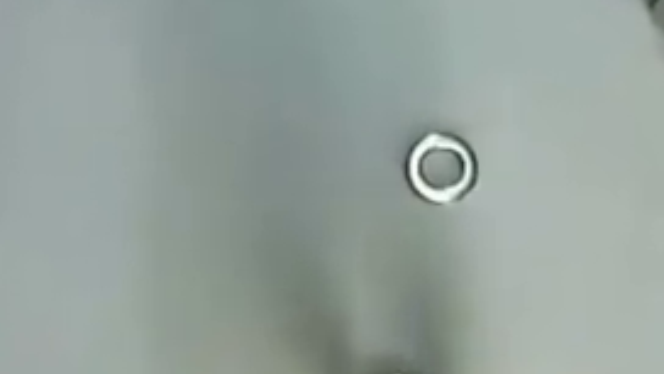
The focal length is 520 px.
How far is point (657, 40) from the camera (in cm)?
14.3
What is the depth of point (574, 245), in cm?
12.9
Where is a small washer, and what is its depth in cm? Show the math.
Position in the image: (435, 145)
Opposite edges: (416, 192), (465, 144)
Apparent size = √((465 - 416)² + (192 - 144)²) = 69 px
Actual size ≈ 1.8 cm
Depth = focal length × actual size / apparent size = 520 × 1.8 / 69 = 13.6 cm
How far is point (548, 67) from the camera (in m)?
0.141
